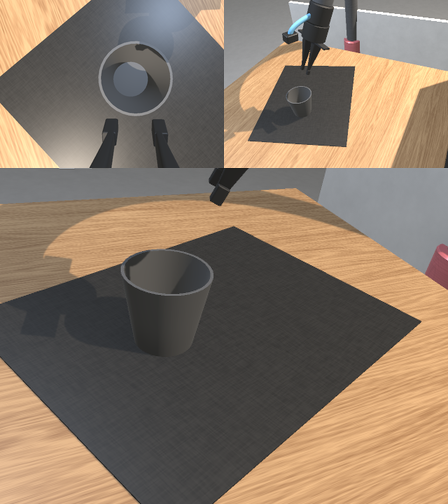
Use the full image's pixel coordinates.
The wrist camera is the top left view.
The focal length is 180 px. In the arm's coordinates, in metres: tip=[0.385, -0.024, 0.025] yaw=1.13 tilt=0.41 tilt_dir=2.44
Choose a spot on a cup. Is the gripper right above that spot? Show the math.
Cup: at (135, 78)
Spot straight below the gripper: (125, 104)
Error right in the picture ≈ 0.018 m
Error up in the picture ≈ 0.036 m
Picture right, in the arm's axes = (cos(yaw), sin(yaw)) = (cos(1.13), sin(1.13)) = (0.427, 0.904)
Picture up, in the arm's axes = (-sin(yaw), cos(yaw)) = (-0.904, 0.427)
Move = error right * picture right + error up * picture up = 0.018 * (0.427, 0.904) + 0.036 * (-0.904, 0.427) = (-0.025, 0.032) m
New position = tip + move = (0.385, -0.024) + (-0.025, 0.032) = (0.360, 0.008) m
Distance to move = sqrt((-0.025)^2 + 0.032^2) = 0.041 m
Lined up (within 0.02 m)? 0.041 >= 0.02, so no
